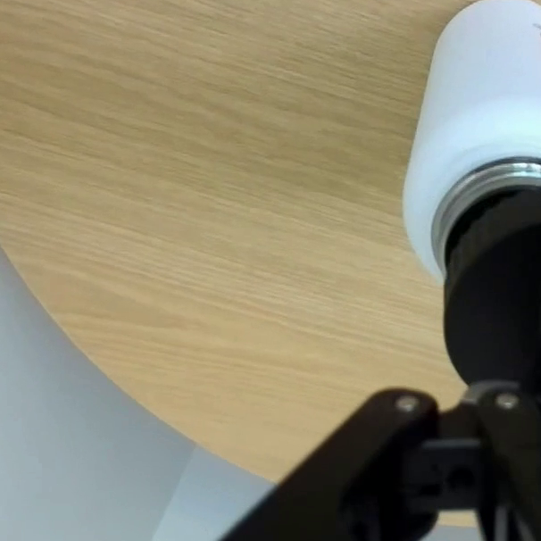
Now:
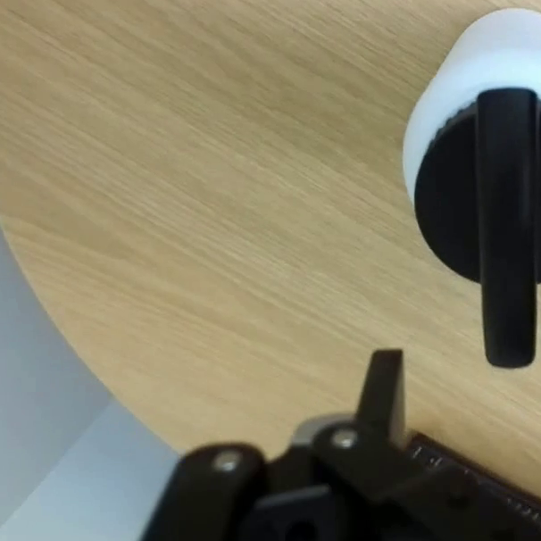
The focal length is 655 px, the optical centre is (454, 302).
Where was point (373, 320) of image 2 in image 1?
[421, 329]
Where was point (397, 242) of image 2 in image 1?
hidden
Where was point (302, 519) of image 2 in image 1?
on the gripper
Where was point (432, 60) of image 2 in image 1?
[415, 71]
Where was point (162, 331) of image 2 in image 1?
[229, 382]
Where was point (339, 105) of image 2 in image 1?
[336, 138]
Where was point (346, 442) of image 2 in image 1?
on the gripper
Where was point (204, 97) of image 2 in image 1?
[205, 163]
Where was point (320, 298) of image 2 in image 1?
[366, 321]
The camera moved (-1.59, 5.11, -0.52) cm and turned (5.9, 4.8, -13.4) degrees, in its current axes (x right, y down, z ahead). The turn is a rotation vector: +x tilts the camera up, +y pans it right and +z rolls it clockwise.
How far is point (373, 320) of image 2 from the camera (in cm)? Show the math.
Match in image 1: (421, 329)
Lens distortion: small
Without the rotation = (421, 329) rotated by (-5.9, -4.8, 13.4) degrees = (352, 382)
Parallax in y = 382 - 320 = 62 px
Pixels from centre = 382 - 302 = 80 px
Depth = (focal length · move down - pixels from centre · move ahead) / parallax = (655 · 5.11 - 80 · (-0.52)) / 62 = (3347.05 - (-41.6)) / 62 = 3388.65 / 62 = 54.7 cm
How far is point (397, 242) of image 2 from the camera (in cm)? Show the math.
Match in image 1: hidden, so can't triangulate
Depth by eye ≈ 50.6 cm
